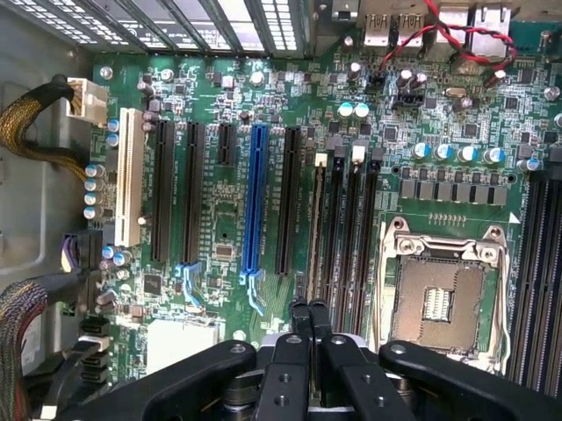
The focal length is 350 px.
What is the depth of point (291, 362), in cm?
9.4
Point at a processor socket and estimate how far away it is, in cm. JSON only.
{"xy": [439, 297], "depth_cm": 20.9}
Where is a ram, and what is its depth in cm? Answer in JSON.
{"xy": [315, 227], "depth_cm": 21.2}
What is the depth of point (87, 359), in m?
0.23
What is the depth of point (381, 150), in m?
0.19
